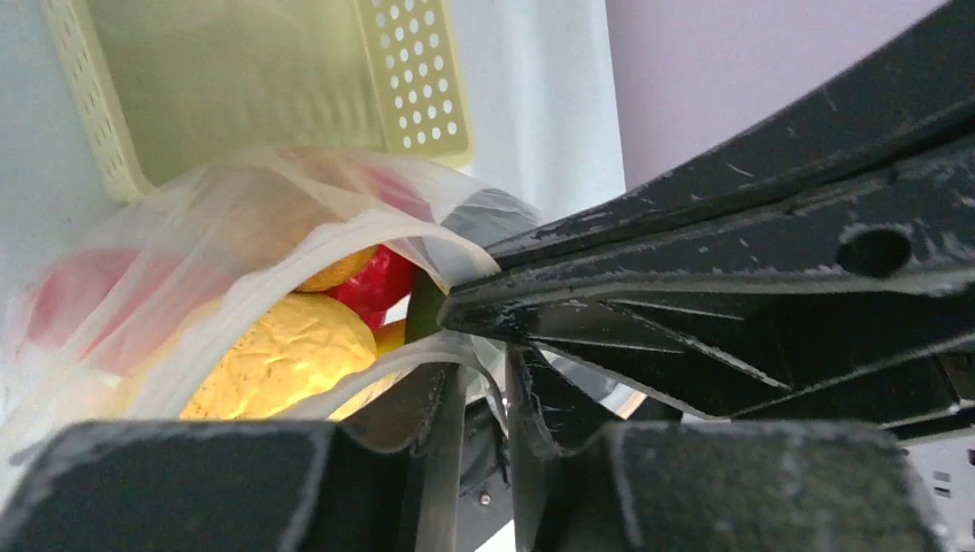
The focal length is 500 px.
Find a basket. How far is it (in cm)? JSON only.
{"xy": [208, 77], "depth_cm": 29.2}
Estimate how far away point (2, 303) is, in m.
0.23
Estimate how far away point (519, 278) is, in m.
0.10
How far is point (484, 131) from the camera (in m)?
0.48
